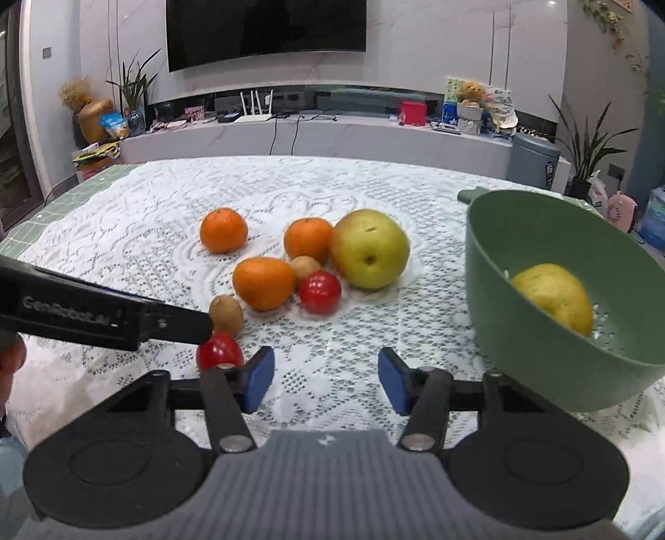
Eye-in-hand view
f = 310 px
<question>For this image, is the camera closer to the pear at x=370, y=254 or not, when compared with the green bowl at x=520, y=332? True or false?</question>
<answer>False.</answer>
<question>how about the point at x=476, y=96, is it farther than 200 centimeters from the camera
True or false?</question>
<answer>False.</answer>
<question>closest to cam between the yellow fruit at x=557, y=297 and the point at x=175, y=202?</question>
<answer>yellow fruit at x=557, y=297</answer>
<question>How far into the scene is the point at x=180, y=207, counting from the camera? Give it in centimetres. No need to be exact. Leave out the unit.</question>
<answer>39</answer>
<question>Say the depth of the point at x=542, y=83. Give it in centimetres. No need to be exact. Leave out the unit.</question>
<answer>121</answer>
<question>The point at x=255, y=135 — depth? Give it in centimetres. No need to be exact. Leave out the unit.</question>
<answer>153</answer>
<question>Would the point at x=282, y=56 be more than 85 centimeters from the camera in this shot? True or false?</question>
<answer>True.</answer>
<question>dist the pear at x=370, y=254 to the green bowl at x=520, y=332? Give it in centimetres. No need to be exact. Leave out the unit.</question>
<answer>12</answer>
